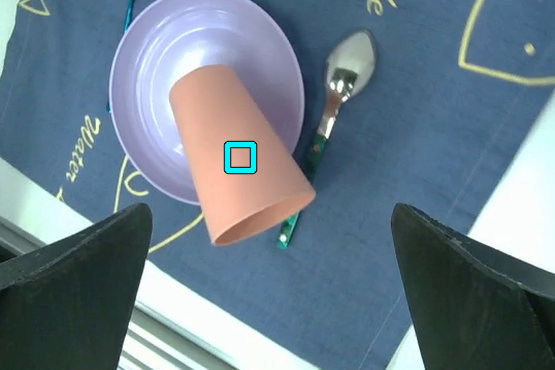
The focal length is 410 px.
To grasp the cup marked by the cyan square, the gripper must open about 7.0 centimeters.
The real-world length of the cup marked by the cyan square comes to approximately 14.0 centimeters.
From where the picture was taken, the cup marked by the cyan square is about 29.2 centimeters away.
